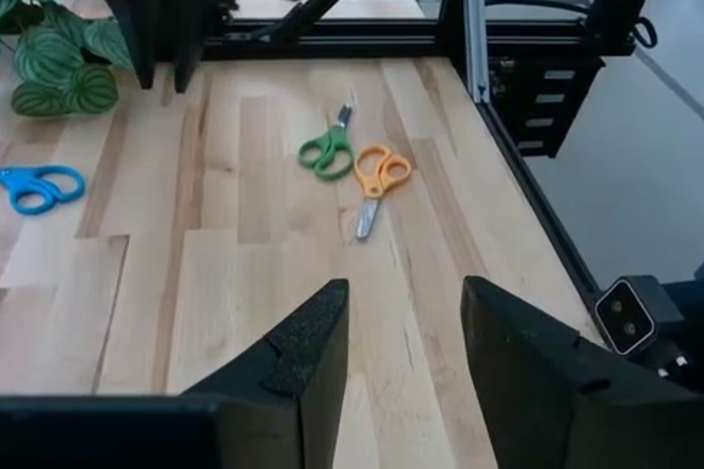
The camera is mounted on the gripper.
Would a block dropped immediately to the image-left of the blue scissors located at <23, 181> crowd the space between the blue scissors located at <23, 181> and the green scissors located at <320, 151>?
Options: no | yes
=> no
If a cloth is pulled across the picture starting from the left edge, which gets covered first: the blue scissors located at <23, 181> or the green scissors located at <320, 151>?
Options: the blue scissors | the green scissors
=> the blue scissors
